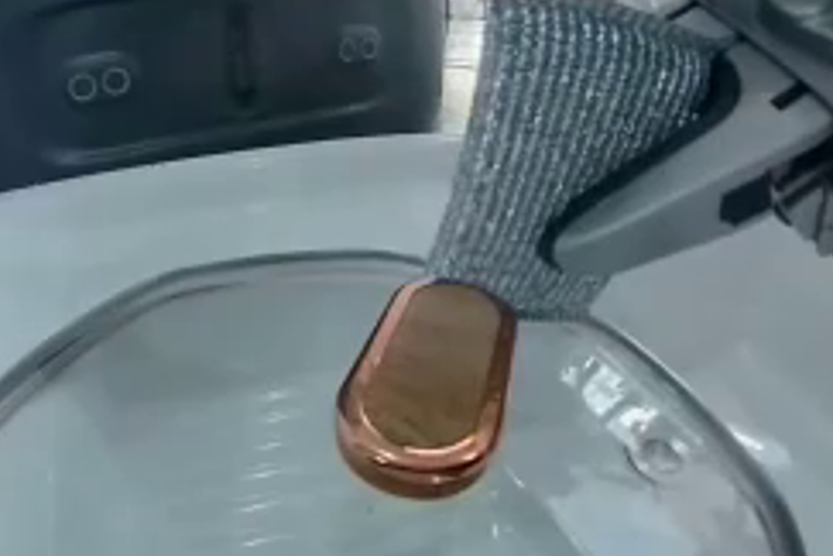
The handle at pixel (423,386) less wide than 0.08m?
A: No
B: Yes
Answer: B
Depth of the handle at pixel (423,386) from the viewer?
A: 0.07m
B: 0.21m
C: 0.04m
D: 0.12m
Answer: D
How much distance separates the camera from the cloth at pixel (557,132)?
A: 0.24m
B: 0.16m
Answer: B
